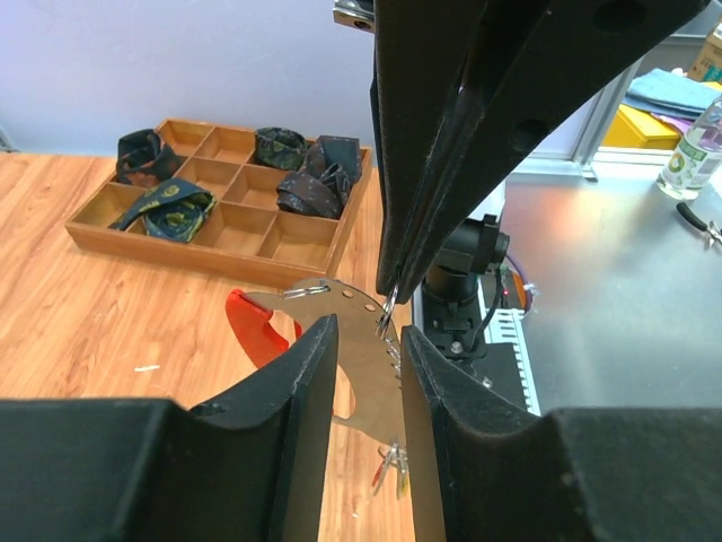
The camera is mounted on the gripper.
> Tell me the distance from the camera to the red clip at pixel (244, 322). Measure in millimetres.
192
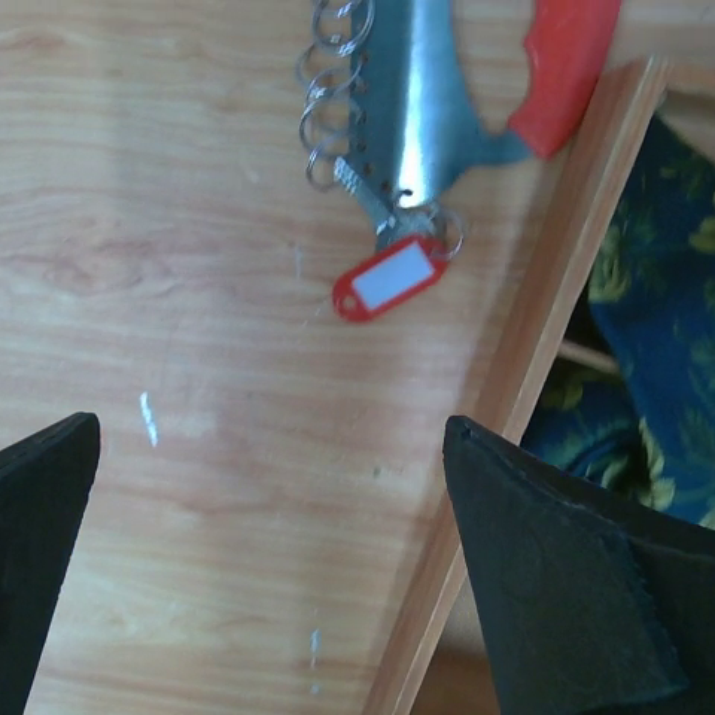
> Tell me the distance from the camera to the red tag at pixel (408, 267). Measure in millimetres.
227
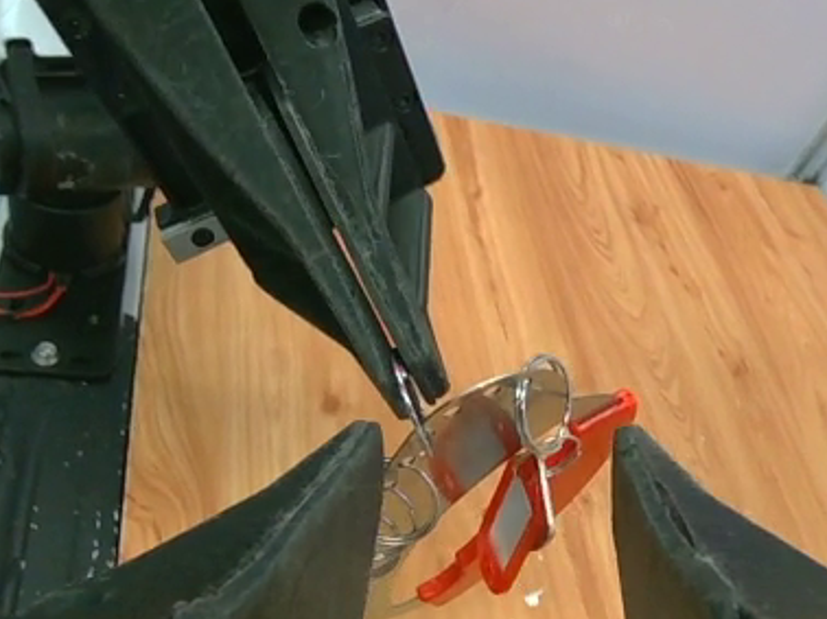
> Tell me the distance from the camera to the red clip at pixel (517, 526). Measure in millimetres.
189
